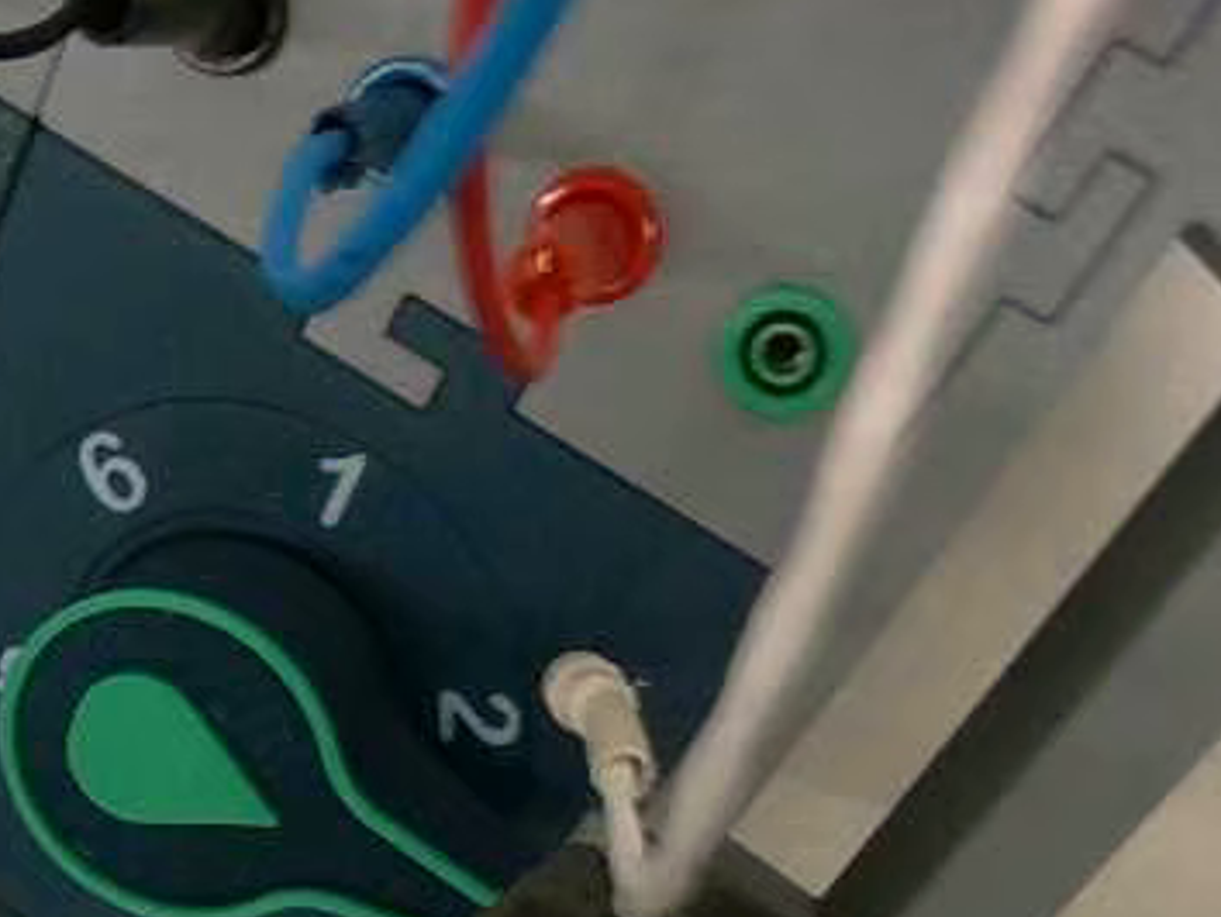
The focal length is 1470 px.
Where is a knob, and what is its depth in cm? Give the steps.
Location: (163, 770)
Endpoints: (104, 583), (323, 914)
Apparent size = √((323 − 104)² + (914 − 583)²) = 397 px
Real size ≈ 4.4 cm
Distance = focal length × real size ÷ apparent size = 1470 × 4.4 ÷ 397 = 16.3 cm
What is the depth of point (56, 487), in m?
0.177
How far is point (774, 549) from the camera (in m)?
0.161
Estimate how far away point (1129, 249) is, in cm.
14.2
